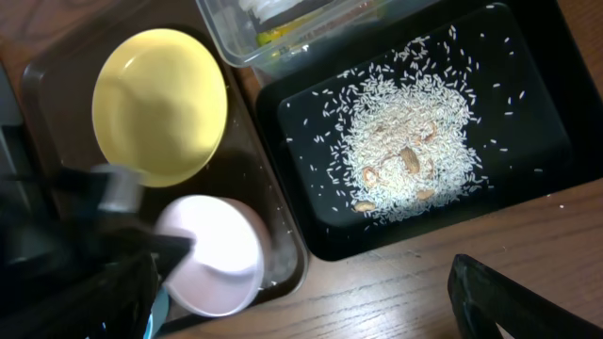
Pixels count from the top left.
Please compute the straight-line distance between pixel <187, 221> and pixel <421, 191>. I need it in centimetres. 24.5 cm
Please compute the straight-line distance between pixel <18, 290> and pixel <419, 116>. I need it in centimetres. 35.2 cm
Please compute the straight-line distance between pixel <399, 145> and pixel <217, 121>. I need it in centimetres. 20.4 cm
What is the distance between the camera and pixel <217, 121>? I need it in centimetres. 35.5 cm
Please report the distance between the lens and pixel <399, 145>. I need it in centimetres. 31.0 cm
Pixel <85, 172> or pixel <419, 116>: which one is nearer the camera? pixel <85, 172>
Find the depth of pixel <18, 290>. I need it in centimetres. 20.4 cm
